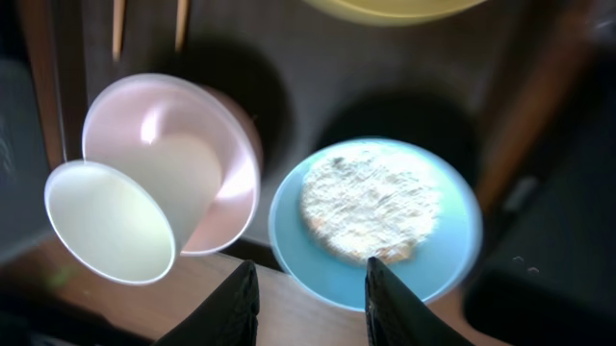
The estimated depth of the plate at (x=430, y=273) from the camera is 19.6 cm.
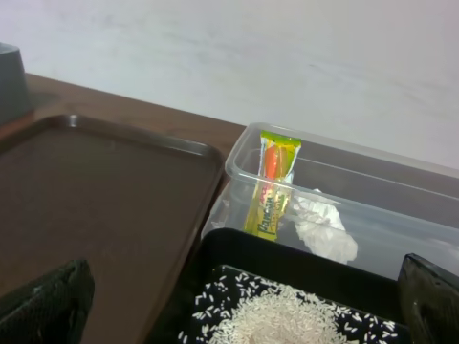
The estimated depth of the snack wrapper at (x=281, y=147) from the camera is 34.9 cm.
